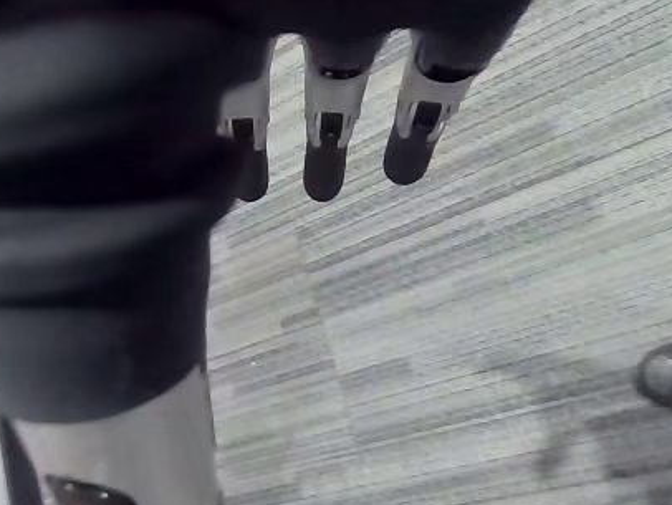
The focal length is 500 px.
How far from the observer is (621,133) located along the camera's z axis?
0.578 m

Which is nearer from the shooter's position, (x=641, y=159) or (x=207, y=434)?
(x=207, y=434)

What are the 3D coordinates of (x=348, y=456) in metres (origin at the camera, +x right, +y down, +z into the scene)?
(0.016, 0.241, 0.576)

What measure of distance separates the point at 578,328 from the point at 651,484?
0.515 ft

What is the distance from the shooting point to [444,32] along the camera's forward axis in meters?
0.095

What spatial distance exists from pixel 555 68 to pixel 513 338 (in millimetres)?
293

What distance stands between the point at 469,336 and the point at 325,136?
444 mm

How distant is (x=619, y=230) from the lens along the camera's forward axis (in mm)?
556

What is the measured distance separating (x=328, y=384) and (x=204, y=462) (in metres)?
0.553

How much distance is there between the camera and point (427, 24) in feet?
0.285

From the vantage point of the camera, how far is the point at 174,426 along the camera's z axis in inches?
2.31

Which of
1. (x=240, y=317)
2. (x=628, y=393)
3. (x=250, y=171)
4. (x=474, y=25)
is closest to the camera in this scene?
(x=474, y=25)

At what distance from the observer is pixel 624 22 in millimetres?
603

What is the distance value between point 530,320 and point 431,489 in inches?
8.26

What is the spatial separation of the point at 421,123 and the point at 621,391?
0.473 meters

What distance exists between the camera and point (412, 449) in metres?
0.558

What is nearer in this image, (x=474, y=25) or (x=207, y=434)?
(x=207, y=434)

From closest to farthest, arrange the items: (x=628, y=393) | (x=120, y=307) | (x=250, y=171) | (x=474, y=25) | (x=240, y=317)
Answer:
(x=120, y=307), (x=474, y=25), (x=250, y=171), (x=628, y=393), (x=240, y=317)

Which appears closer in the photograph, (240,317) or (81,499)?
(81,499)

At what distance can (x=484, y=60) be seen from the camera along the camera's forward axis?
0.128 meters

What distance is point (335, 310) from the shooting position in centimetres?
62.0

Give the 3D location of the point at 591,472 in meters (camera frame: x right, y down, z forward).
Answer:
(0.247, 0.216, 0.510)

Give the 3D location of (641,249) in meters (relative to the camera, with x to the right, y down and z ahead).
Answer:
(0.293, 0.001, 0.546)
